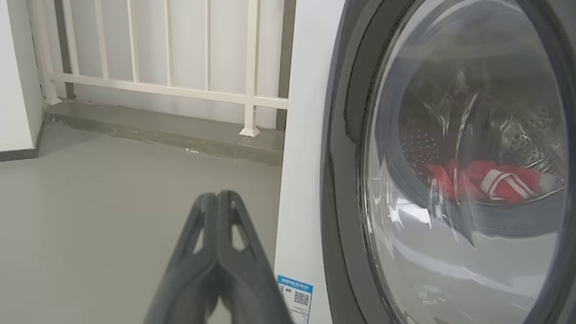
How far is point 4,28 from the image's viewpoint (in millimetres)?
1051

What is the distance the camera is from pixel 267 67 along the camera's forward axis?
3.992 ft

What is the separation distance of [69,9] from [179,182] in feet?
2.768

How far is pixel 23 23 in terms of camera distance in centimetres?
118.7

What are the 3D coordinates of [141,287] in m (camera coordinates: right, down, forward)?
(-0.297, 0.258, 0.741)

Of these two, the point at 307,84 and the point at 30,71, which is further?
the point at 30,71

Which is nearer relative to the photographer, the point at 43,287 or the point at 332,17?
the point at 332,17

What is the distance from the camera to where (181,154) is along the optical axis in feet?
4.385

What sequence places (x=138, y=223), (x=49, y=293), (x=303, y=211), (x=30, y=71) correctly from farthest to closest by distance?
(x=30, y=71), (x=138, y=223), (x=49, y=293), (x=303, y=211)

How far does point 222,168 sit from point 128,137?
1.461 feet

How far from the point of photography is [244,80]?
1.266 metres

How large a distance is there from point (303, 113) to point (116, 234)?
61.9 cm

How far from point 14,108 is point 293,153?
114.0cm

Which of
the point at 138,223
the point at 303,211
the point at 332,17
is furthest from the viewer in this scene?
the point at 138,223

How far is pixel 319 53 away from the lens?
1.589ft

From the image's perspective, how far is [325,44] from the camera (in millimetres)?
479

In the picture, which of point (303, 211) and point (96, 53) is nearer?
point (303, 211)

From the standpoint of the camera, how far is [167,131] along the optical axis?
4.487 ft

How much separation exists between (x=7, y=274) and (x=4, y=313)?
0.117m

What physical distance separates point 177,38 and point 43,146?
0.665 metres

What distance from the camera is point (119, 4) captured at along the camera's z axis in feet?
4.112

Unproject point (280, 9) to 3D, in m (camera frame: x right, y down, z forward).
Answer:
(-0.022, -0.462, 1.109)

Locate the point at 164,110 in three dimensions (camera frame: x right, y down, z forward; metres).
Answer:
(-0.517, -0.214, 1.509)
